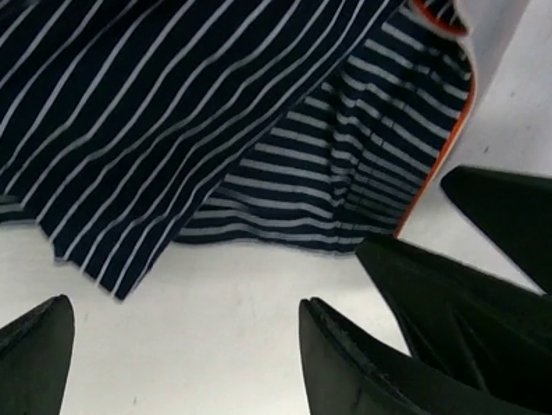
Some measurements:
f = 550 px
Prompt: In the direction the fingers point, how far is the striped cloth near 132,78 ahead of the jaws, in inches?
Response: 1.6

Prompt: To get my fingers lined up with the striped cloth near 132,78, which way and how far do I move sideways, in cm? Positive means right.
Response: -1.5

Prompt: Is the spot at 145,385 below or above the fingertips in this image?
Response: below

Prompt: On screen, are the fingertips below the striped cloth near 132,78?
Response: yes

